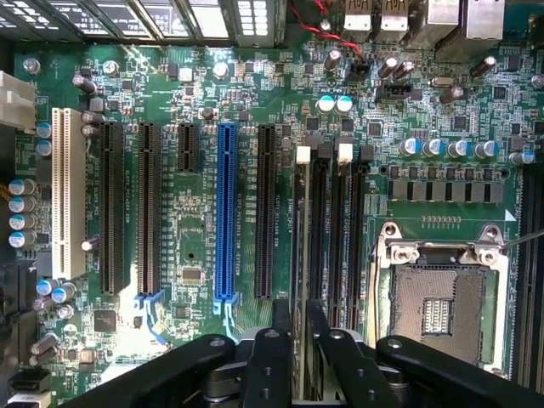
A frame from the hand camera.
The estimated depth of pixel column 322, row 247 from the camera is 0.179 meters.
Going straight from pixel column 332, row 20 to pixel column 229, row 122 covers 0.073 meters.
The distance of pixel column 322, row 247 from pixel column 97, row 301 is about 0.127 meters.
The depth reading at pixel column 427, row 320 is 0.182 meters.
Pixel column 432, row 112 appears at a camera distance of 0.178 meters.
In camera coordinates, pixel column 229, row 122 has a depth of 0.176 meters.
